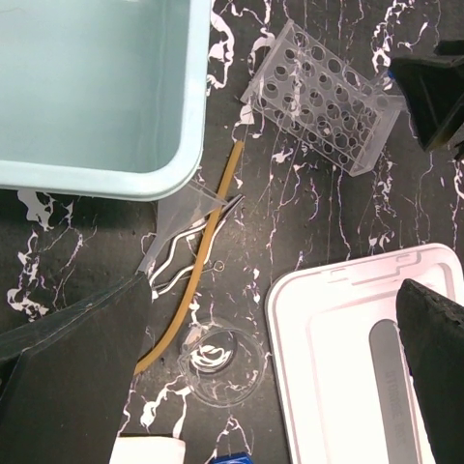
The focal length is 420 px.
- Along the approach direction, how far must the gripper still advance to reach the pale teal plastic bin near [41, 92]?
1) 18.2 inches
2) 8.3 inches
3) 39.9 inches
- 2
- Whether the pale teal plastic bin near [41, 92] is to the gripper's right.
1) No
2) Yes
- 1
